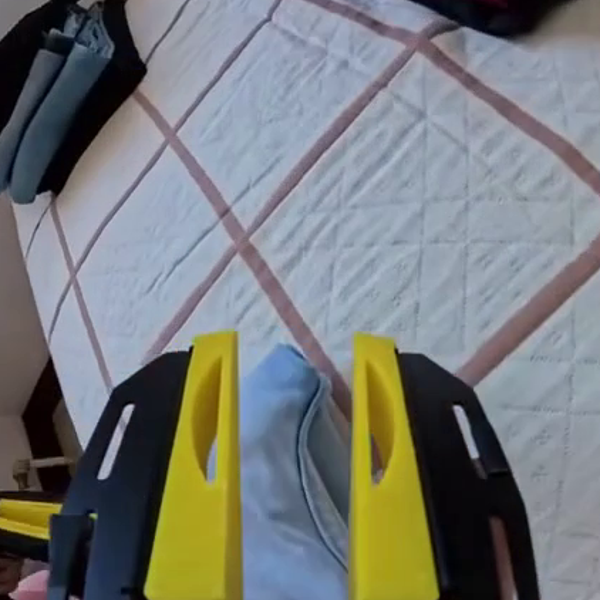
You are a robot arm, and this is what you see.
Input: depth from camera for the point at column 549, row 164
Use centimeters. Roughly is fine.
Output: 20
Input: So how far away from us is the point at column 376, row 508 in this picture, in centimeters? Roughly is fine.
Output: 7
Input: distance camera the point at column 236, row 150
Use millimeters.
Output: 341
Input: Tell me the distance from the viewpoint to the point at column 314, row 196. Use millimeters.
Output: 284
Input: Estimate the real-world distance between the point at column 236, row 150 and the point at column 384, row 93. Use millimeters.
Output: 134
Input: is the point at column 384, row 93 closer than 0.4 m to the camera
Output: Yes
